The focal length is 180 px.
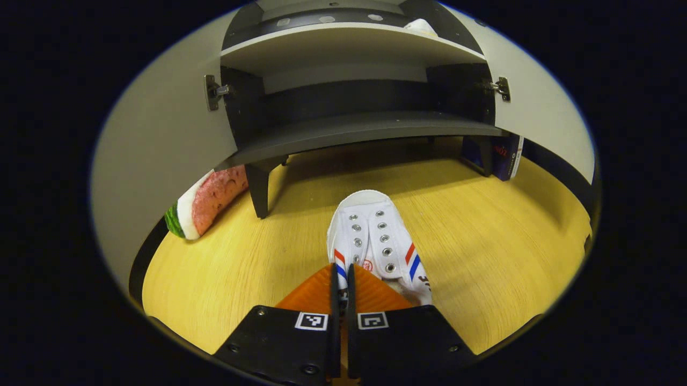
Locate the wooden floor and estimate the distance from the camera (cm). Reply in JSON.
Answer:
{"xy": [482, 241], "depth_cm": 16.4}

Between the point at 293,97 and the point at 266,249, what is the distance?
401 mm

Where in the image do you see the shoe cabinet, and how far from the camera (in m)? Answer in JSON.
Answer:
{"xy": [365, 128], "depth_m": 0.211}

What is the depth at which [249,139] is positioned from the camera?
26.3cm

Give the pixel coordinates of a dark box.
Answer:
[505,158]

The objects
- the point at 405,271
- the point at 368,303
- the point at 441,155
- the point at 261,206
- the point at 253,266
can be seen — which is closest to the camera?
the point at 368,303

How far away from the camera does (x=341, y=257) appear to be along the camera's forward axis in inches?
5.62

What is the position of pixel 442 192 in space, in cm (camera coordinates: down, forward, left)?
(-0.3, 26.2, -17.1)

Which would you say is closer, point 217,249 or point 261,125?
point 217,249

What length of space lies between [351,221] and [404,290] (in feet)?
0.313

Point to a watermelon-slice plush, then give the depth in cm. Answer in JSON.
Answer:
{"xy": [206, 201], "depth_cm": 23.9}

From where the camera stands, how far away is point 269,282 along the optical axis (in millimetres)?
165

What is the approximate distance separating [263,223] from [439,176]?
0.341 m

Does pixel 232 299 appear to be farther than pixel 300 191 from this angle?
No

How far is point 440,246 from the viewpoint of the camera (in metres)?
0.178

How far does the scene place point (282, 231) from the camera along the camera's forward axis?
0.237 metres

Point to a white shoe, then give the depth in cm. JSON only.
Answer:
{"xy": [376, 236], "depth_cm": 16.1}

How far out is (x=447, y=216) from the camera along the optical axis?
0.706 ft

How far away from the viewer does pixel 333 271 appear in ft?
0.403

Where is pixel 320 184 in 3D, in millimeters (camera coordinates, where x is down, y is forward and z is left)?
(-21, 331, 45)

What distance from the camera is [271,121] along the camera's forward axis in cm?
39.5

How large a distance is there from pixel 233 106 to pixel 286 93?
23.0cm
